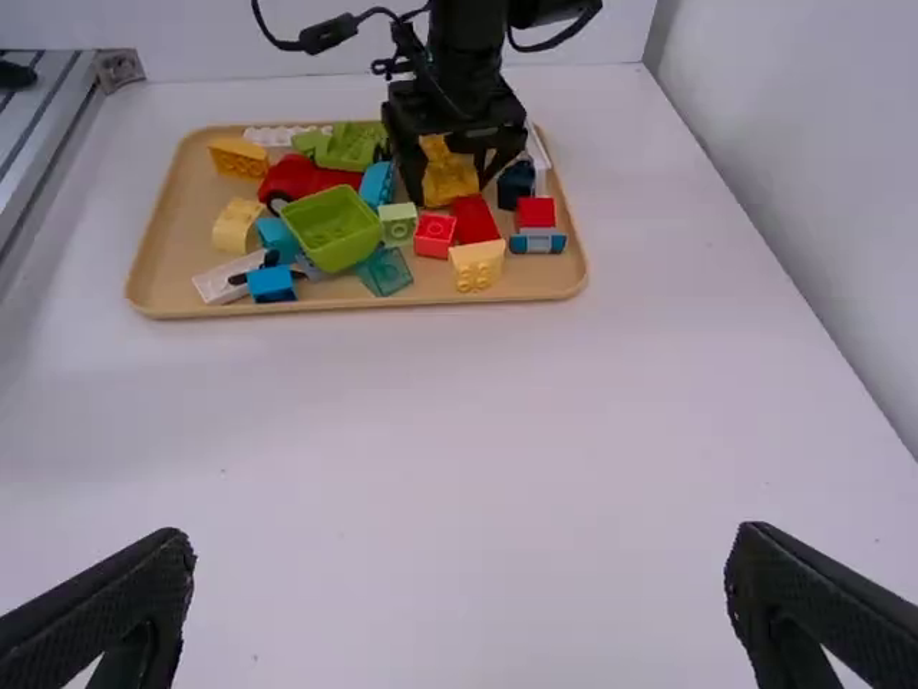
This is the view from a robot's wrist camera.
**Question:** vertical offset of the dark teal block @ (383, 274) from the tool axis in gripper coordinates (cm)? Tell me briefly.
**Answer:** Shift 7.3 centimeters down.

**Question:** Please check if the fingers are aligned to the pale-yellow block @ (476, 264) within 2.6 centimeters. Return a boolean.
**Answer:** False

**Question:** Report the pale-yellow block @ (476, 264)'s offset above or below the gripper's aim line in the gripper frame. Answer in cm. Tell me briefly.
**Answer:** Move 6.2 centimeters down.

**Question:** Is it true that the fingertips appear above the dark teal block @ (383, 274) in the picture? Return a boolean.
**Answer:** False.

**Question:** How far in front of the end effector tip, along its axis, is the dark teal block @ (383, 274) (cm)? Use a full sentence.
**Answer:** Counting only the direction the gripper points, the dark teal block @ (383, 274) is ahead of the jaw tips by 37.4 centimeters.

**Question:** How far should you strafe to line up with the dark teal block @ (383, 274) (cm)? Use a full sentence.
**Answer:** The lateral offset of the dark teal block @ (383, 274) from the gripper fingertips is 6.6 centimeters to the left.

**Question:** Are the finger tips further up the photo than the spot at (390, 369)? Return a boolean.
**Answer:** False.

